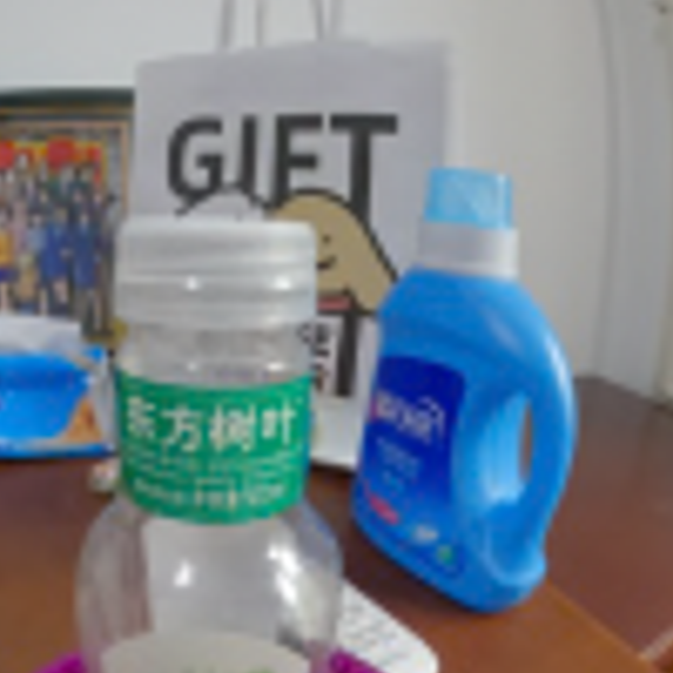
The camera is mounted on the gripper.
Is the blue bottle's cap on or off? On
Which lies at a shorter distance from the camera: the white GIFT bag @ 279,158 or the blue detergent bottle @ 461,386? the blue detergent bottle
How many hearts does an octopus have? Three hearts
Which of the point at 575,252 and the point @ 30,386 is at the greater distance from the camera? the point at 575,252
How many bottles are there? There are two bottles.
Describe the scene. Several items sit on a brown surface in front of a pale wall. A clear bottle with a green label is in the foreground, with a blue jug-shaped bottle to its right. Behind them are a white paper bag with a cartoon on it and a framed colourful picture of a group of people.
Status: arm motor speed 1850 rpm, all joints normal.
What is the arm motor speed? The arm motor speed is 1850 rpm.
